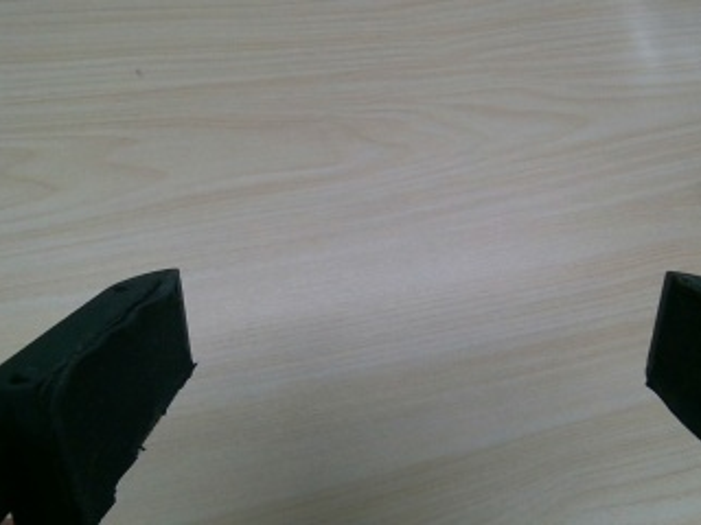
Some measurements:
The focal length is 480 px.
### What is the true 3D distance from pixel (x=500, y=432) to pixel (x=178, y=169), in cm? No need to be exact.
Roughly 16 cm in a straight line.

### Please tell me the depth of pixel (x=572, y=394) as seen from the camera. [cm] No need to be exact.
The camera is 16 cm from pixel (x=572, y=394).

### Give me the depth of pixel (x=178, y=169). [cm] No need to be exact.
The camera is 20 cm from pixel (x=178, y=169).

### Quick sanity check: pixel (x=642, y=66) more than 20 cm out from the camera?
yes

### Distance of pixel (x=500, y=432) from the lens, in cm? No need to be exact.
Maybe 15 cm.

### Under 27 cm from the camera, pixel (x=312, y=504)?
yes

